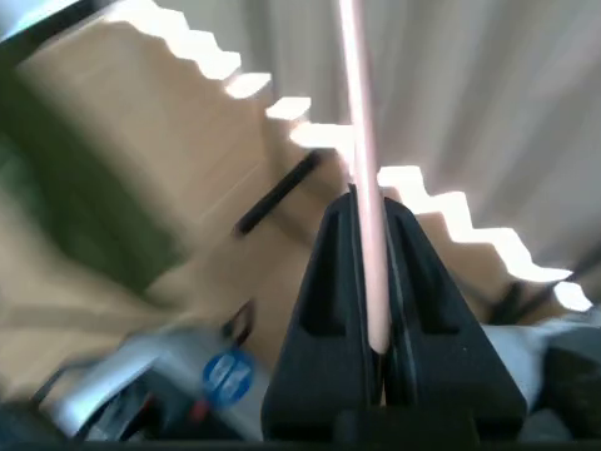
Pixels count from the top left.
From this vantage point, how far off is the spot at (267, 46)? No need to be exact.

Looks like 126 cm.

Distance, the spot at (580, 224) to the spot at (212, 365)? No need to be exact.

88 cm

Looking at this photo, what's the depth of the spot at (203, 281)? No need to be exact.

It's about 117 cm away.

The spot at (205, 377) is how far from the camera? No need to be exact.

It's about 75 cm away.

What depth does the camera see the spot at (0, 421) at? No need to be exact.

37 cm or so.

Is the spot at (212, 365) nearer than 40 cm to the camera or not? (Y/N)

N

